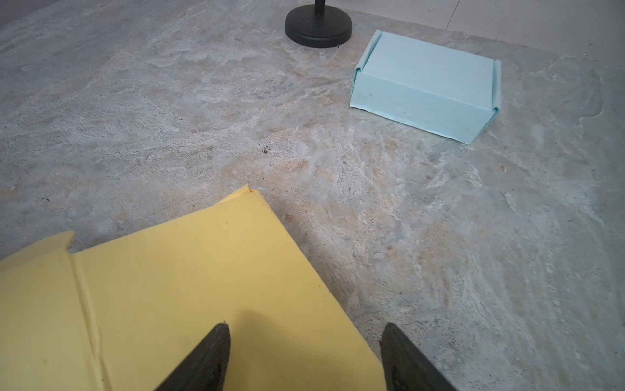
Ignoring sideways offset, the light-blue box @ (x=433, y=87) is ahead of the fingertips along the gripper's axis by 21.1 centimetres.
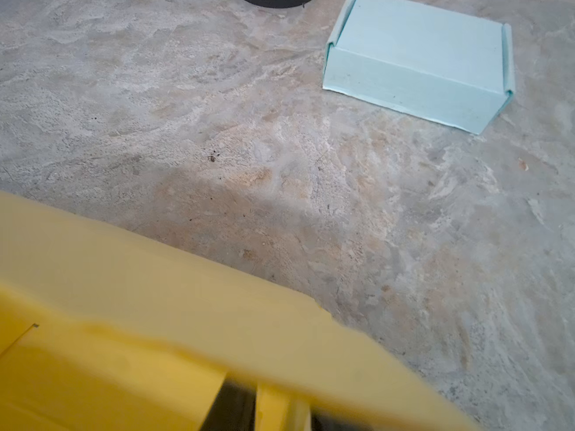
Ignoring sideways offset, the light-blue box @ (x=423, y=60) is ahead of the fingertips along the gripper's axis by 21.1 centimetres.
